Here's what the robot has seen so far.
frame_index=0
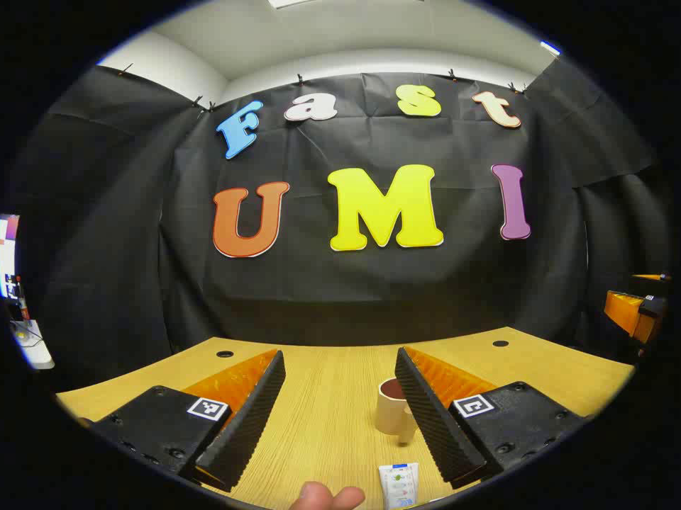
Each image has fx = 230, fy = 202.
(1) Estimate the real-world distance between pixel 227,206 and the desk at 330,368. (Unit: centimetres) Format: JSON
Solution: {"value_cm": 72.1}
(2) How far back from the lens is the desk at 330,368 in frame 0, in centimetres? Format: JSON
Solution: {"value_cm": 44.6}
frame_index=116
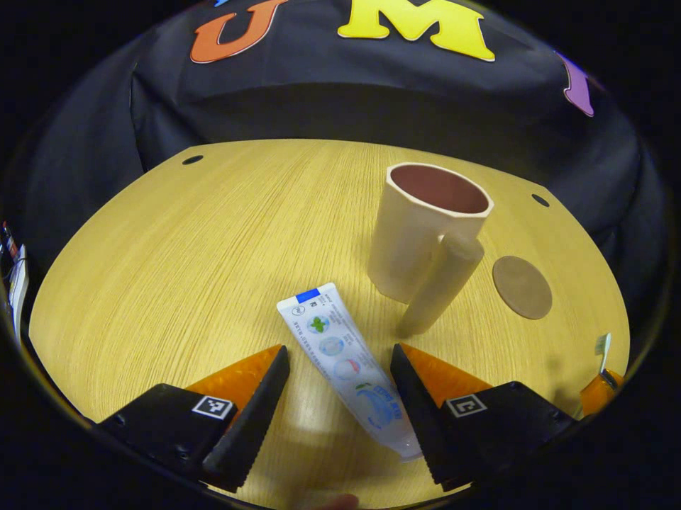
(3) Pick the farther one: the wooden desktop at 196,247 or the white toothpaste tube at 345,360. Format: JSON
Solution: {"value": "wooden desktop"}
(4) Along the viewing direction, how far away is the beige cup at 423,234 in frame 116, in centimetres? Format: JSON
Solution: {"value_cm": 11.7}
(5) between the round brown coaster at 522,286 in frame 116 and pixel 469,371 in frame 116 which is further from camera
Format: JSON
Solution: {"value": "round brown coaster at 522,286 in frame 116"}
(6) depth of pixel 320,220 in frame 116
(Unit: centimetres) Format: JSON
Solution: {"value_cm": 23.6}
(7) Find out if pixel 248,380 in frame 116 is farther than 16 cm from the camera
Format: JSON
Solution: {"value": false}
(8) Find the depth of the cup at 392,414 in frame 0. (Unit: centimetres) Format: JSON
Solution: {"value_cm": 20.3}
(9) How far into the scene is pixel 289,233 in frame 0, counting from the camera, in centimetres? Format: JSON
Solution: {"value_cm": 74.2}
